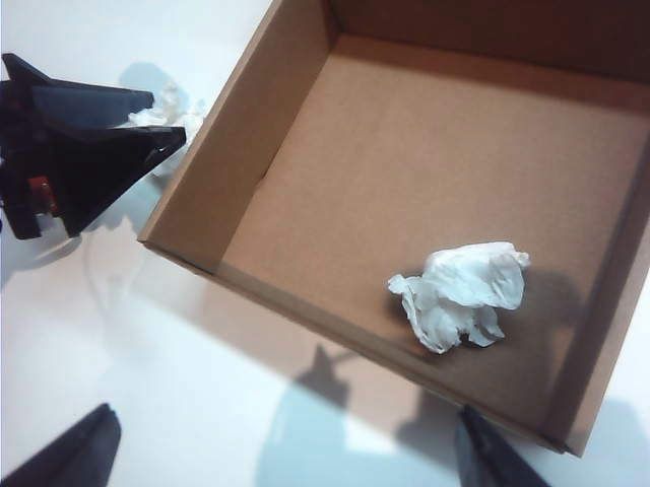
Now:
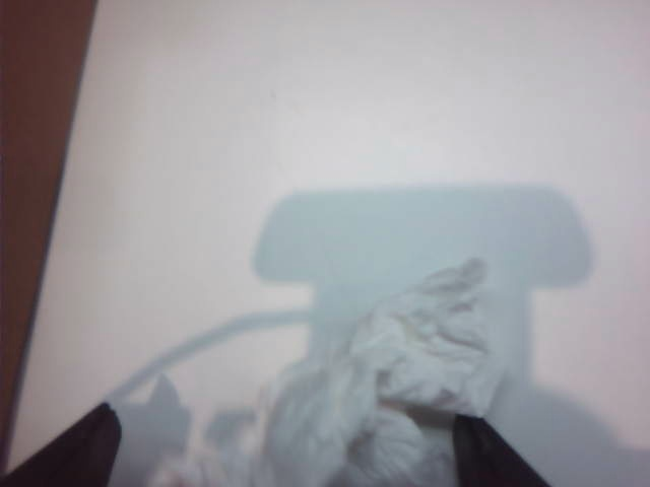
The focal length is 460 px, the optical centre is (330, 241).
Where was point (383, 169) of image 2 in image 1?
out of view
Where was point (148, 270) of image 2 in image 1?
out of view
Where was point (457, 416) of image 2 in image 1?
on the gripper
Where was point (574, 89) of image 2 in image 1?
out of view
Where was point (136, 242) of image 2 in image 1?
out of view
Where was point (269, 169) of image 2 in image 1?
out of view
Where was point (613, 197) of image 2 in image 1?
out of view
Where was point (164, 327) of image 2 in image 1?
out of view
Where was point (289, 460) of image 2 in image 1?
out of view
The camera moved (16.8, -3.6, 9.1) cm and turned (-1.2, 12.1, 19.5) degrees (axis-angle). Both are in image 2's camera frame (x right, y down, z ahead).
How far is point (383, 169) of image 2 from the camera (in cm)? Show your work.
Same point in image 1: out of view, so can't triangulate
Depth by eye ~ 12.1 cm
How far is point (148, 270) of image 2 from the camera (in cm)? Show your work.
Same point in image 1: out of view, so can't triangulate
Depth by eye ~ 13.1 cm
